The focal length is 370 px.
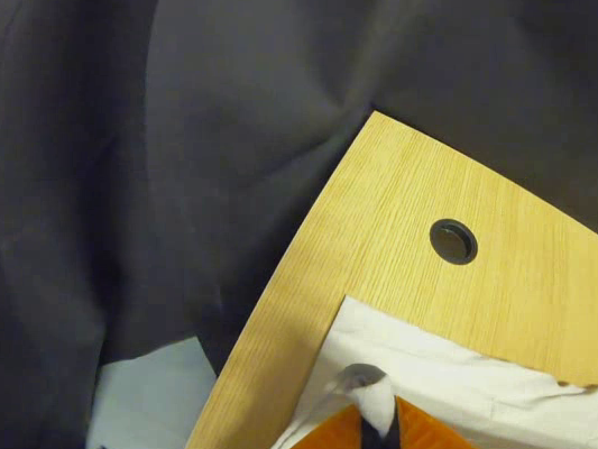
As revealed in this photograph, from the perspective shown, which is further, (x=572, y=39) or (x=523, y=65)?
(x=523, y=65)

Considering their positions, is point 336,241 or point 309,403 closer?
point 309,403

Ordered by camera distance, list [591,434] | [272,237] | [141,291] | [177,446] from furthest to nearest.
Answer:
[177,446]
[141,291]
[272,237]
[591,434]

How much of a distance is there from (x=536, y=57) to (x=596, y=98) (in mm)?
81

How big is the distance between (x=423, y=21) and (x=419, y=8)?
0.065 ft

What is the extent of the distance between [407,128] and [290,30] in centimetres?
23.9

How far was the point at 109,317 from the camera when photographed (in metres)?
0.641

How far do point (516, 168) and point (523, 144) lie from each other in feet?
0.157

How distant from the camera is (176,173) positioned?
0.386m

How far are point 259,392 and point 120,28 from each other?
0.371 m

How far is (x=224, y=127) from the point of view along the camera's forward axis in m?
0.346

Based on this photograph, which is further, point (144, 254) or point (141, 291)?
point (141, 291)

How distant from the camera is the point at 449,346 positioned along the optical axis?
28.2 cm

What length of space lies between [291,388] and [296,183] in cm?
26.2

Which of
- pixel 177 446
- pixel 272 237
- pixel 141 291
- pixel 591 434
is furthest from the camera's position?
pixel 177 446

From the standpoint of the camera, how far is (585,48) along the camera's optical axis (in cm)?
22.3

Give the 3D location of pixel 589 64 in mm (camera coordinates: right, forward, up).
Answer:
(268, 233, 191)

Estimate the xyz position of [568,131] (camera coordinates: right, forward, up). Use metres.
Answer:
(0.296, 0.311, 0.129)

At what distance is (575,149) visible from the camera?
322 mm

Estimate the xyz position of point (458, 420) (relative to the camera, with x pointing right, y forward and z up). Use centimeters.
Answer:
(12.8, 24.3, -19.2)

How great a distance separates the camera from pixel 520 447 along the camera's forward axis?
0.224 metres

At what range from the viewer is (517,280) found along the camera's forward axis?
0.338 meters

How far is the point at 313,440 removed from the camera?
0.099 meters
